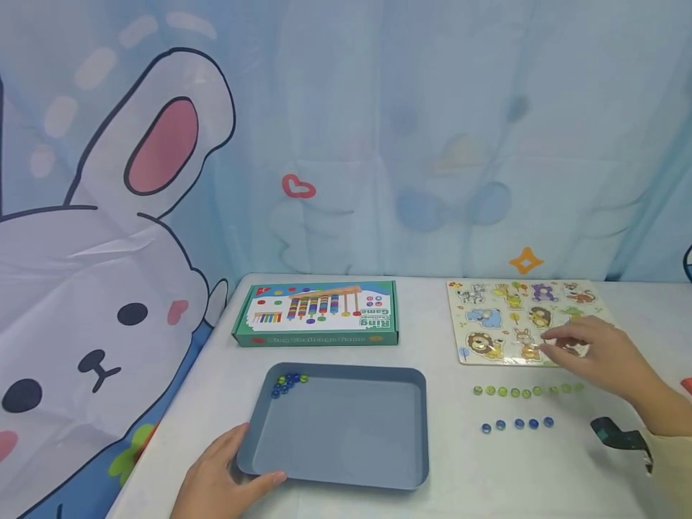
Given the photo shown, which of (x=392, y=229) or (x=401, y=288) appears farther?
(x=401, y=288)

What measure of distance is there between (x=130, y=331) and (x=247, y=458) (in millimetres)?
274

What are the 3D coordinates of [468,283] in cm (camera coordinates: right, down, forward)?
(26.8, 6.0, 74.6)

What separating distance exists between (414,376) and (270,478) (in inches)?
10.41

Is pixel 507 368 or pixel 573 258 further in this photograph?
pixel 573 258

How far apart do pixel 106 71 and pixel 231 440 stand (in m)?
0.55

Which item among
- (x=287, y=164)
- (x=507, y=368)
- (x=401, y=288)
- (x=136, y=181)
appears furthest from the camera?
(x=401, y=288)

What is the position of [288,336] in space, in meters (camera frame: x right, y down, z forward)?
(-0.109, 0.165, 0.663)

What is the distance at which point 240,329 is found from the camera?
0.67m

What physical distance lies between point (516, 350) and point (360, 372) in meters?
0.28

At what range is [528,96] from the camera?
491 millimetres

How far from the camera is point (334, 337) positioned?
656 millimetres

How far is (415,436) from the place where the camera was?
0.52m

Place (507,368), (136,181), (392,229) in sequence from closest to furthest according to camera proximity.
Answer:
(136,181) → (507,368) → (392,229)

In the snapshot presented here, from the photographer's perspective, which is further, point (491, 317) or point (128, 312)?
point (491, 317)

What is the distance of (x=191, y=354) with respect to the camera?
0.67 meters

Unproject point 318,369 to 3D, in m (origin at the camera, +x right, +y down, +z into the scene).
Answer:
(-0.050, 0.220, 0.620)

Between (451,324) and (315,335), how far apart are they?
0.871 ft

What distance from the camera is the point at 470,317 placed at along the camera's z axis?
0.68 m

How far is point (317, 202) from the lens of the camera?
2.289 ft

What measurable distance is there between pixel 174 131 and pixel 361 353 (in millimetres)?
520

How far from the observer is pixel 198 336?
68.5cm

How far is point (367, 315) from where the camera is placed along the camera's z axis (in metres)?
0.66
